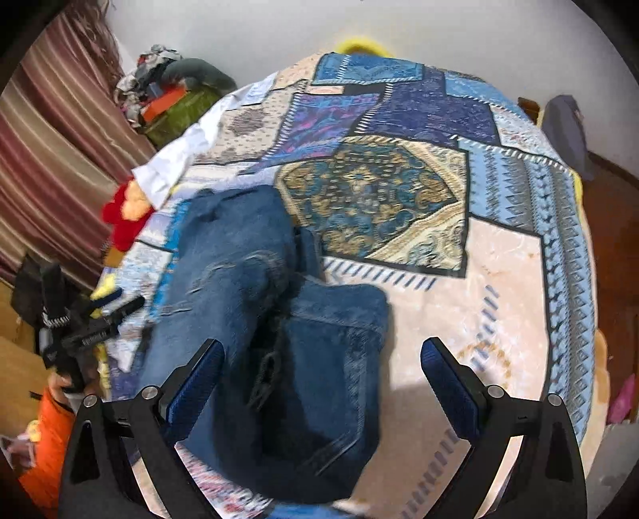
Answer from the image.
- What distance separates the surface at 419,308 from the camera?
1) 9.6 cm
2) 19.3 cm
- 2
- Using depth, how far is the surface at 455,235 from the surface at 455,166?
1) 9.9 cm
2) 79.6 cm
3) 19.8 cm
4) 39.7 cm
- 1
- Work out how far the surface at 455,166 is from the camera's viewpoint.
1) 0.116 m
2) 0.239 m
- 2
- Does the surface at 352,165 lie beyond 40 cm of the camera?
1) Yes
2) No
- 2
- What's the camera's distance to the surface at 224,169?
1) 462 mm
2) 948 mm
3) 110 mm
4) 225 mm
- 1
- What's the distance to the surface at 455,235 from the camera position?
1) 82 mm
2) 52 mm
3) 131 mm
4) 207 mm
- 4
